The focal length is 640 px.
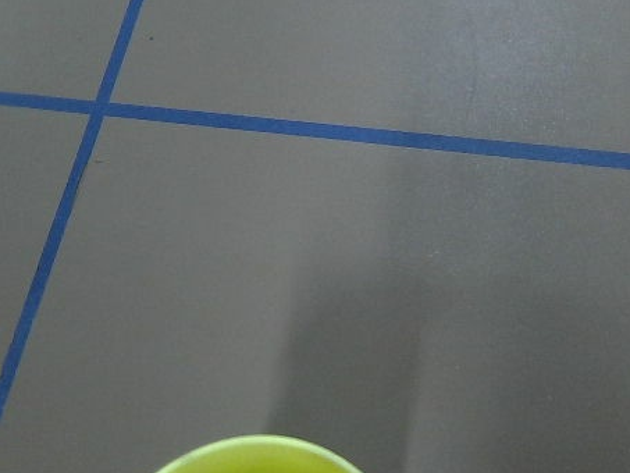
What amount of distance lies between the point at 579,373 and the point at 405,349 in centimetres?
9.2

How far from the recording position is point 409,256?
368 mm

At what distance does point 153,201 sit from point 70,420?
138 millimetres

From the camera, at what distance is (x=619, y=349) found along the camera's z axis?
33.0 cm

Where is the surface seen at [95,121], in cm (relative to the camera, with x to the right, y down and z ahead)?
(-14.6, -7.6, 43.8)

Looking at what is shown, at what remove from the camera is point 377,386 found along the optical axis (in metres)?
0.348

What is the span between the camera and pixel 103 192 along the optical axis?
41.9cm

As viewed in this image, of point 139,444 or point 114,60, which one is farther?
point 114,60

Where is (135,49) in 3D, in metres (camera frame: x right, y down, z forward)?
(-0.123, -0.129, 0.451)

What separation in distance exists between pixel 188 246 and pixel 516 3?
0.260 meters

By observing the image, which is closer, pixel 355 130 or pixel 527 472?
pixel 527 472

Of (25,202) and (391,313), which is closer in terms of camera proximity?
(391,313)

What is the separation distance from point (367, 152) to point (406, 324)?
110 millimetres

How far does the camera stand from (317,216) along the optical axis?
38.6cm

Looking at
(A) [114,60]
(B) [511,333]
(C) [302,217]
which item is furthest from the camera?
(A) [114,60]

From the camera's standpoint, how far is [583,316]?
33.9 centimetres

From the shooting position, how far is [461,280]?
358mm

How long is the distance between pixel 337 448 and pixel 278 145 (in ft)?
0.610

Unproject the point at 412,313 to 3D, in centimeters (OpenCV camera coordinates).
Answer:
(5.5, 4.3, 35.7)

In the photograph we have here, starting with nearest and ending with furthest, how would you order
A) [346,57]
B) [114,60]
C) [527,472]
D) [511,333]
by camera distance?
[527,472] < [511,333] < [346,57] < [114,60]

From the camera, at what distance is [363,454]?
338 millimetres

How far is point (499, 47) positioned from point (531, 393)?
21.3 cm

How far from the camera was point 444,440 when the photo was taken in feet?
1.091
